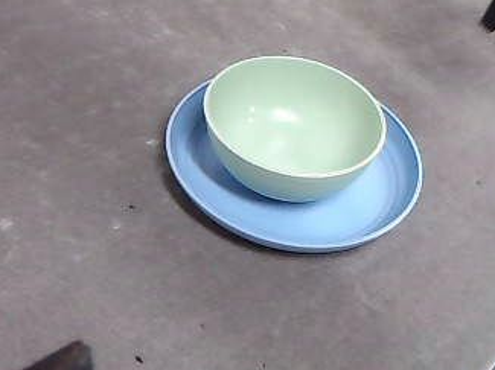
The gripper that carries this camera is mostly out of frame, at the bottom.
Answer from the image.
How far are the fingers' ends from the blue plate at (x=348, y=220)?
I estimate 39.7 centimeters.

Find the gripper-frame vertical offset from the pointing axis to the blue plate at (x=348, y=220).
Shift 13.1 centimeters down.

